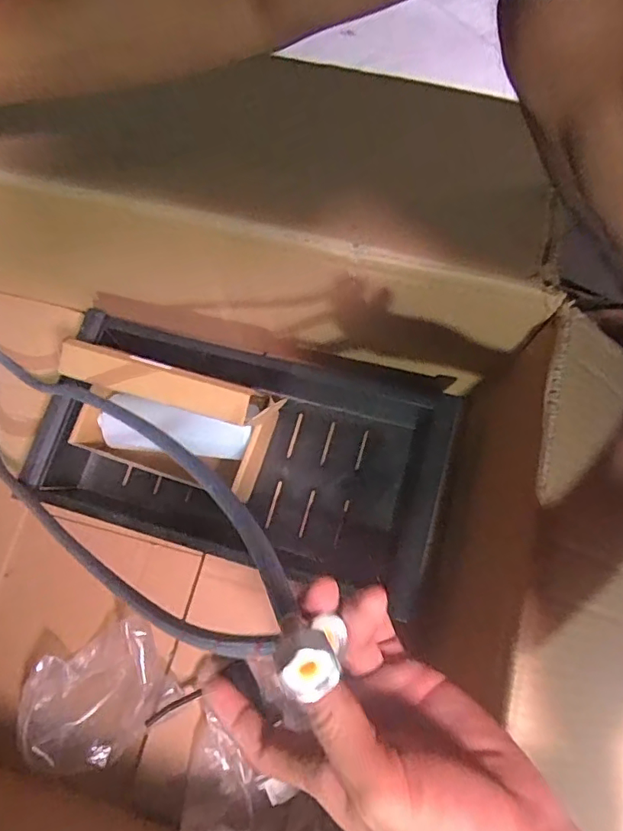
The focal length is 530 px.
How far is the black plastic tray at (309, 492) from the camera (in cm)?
53.5
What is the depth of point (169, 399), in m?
0.452
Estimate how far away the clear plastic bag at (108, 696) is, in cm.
48.2
